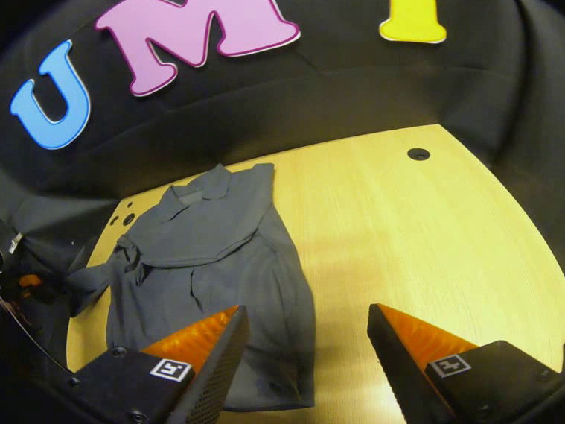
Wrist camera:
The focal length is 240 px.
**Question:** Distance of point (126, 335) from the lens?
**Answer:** 33.5 cm.

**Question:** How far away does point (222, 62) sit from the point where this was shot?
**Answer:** Estimated at 36.2 cm.

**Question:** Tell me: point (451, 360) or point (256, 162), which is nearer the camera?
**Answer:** point (451, 360)

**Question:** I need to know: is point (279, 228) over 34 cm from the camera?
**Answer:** yes

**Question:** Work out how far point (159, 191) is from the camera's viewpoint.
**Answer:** It's about 69.9 cm away.

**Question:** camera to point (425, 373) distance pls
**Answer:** Maybe 5.9 cm.

